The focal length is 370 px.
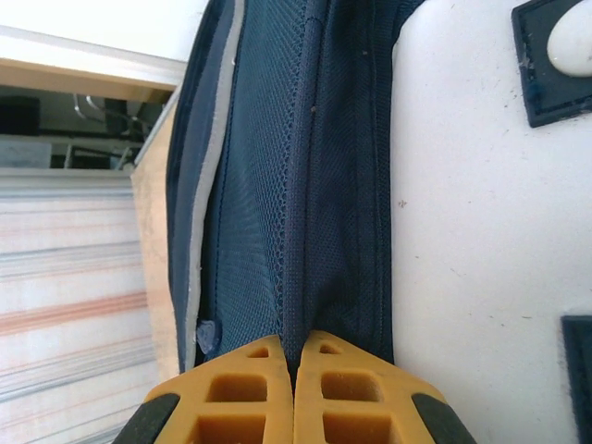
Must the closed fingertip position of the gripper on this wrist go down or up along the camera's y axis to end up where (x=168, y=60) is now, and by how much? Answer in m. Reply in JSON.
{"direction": "up", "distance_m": 0.271}

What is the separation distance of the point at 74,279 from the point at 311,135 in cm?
70.2

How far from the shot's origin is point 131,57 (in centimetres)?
51.2

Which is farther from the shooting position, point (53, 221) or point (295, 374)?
point (53, 221)

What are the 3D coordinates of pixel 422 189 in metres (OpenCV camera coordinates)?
(0.041, -0.010, 0.117)

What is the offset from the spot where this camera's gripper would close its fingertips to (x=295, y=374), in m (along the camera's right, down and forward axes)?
(0.000, -0.003, -0.021)

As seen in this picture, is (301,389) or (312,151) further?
(312,151)

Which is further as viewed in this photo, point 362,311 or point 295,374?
point 362,311

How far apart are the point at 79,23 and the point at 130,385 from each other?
58.6 centimetres

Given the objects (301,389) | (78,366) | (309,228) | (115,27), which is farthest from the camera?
(78,366)

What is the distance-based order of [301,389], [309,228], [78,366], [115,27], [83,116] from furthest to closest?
[83,116] → [78,366] → [115,27] → [309,228] → [301,389]

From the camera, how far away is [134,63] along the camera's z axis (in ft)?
1.734

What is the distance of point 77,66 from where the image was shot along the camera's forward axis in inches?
19.93

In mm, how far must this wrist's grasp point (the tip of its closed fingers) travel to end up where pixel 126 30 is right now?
498

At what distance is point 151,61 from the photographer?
53.2 cm

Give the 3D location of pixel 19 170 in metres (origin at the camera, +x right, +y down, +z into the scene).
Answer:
(-0.489, -0.088, 0.644)

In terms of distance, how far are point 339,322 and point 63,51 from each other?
54.0 centimetres

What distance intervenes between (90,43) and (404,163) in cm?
49.9

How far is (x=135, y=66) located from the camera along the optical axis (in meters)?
0.534

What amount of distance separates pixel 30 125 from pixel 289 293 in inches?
132.75

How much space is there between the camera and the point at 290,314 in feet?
0.278

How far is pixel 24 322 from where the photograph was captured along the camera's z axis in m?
0.600

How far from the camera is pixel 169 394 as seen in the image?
0.209 feet

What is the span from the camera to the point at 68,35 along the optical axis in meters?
0.440

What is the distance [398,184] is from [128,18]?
453 mm

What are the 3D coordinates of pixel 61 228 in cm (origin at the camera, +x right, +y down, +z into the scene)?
(-42.5, 1.7, 66.1)

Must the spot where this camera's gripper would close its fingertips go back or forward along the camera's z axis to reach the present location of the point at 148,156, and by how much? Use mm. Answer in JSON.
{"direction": "forward", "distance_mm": 520}
